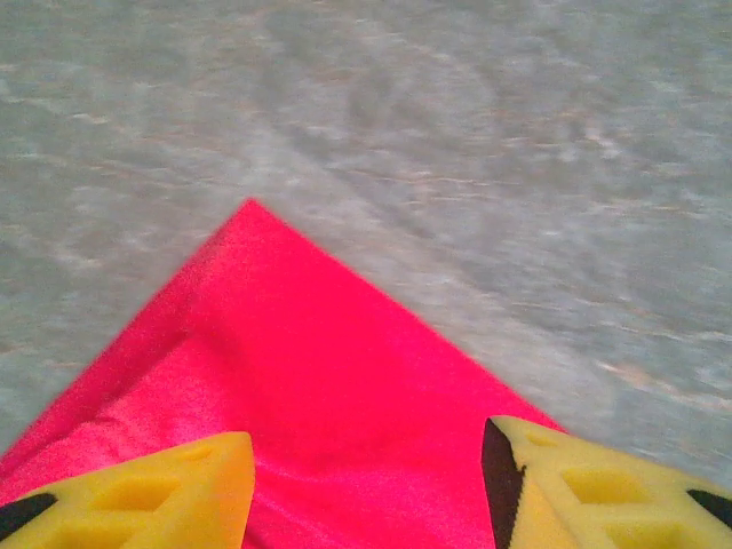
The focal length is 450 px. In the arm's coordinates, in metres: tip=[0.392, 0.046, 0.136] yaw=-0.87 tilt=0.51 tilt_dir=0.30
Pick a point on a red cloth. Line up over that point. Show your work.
Red cloth: at (265, 340)
Spot straight below the gripper: (314, 352)
Offset right in the picture ≈ -0.022 m
Offset up in the picture ≈ 0.006 m
Picture right, in the arm's axes = (cos(yaw), sin(yaw)) = (cos(-0.87), sin(-0.87)) = (0.645, -0.764)
Picture up, in the arm's axes = (-sin(yaw), cos(yaw)) = (0.764, 0.645)
Move = offset right · picture right + offset up · picture up = -0.022 · (0.645, -0.764) + 0.006 · (0.764, 0.645) = (-0.010, 0.021) m
Target = tip + move = (0.392, 0.046) + (-0.010, 0.021) = (0.382, 0.067) m
Length of the move = √((-0.010)² + 0.021²) = 0.023 m
Lined up already (within 0.02 m)? 0.023 ≥ 0.02, so no
